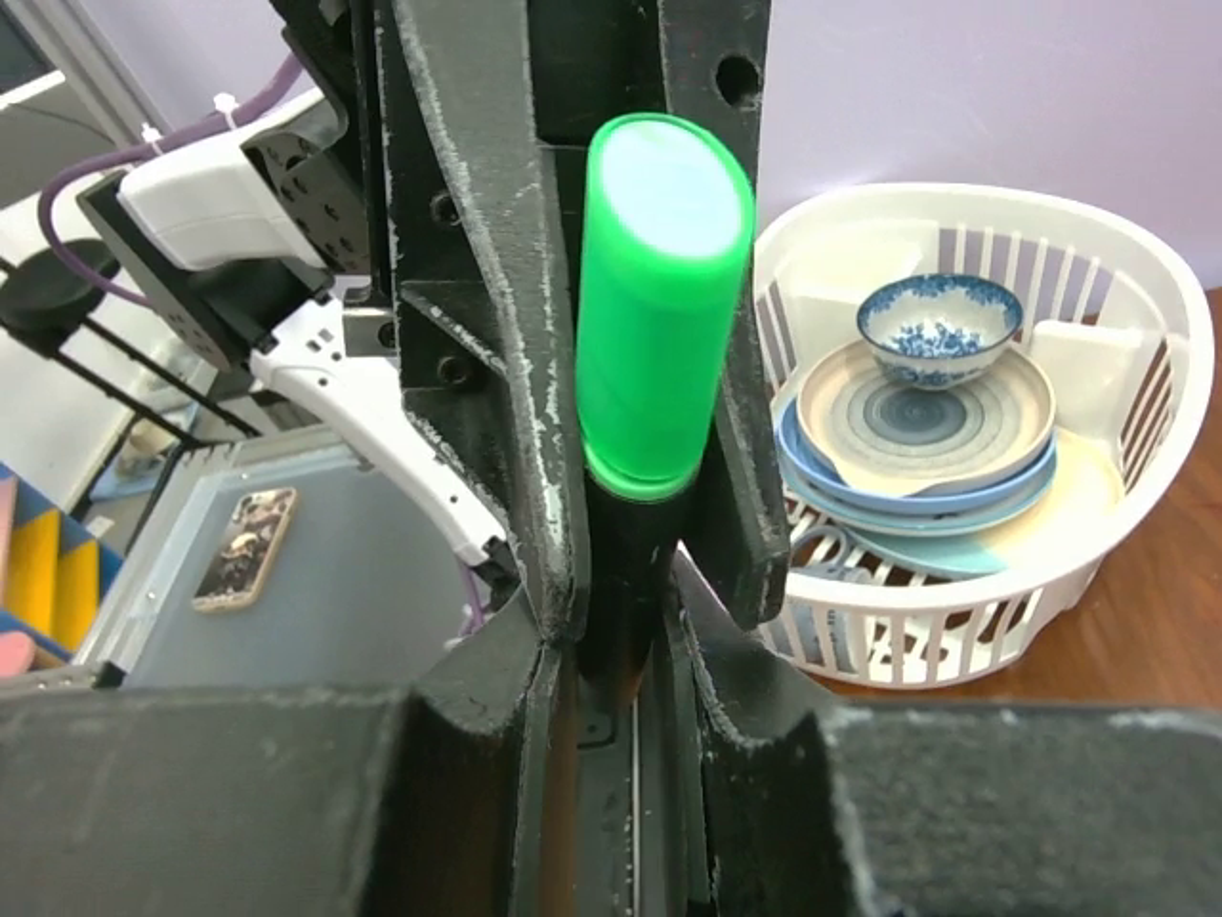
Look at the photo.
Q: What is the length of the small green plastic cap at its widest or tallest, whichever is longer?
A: 1.7 inches
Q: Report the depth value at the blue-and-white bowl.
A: 24.5 inches
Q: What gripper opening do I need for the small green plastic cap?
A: 0.7 inches
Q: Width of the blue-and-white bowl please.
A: 4.5 inches
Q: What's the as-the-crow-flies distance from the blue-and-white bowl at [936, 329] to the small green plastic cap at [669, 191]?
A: 24.2 inches
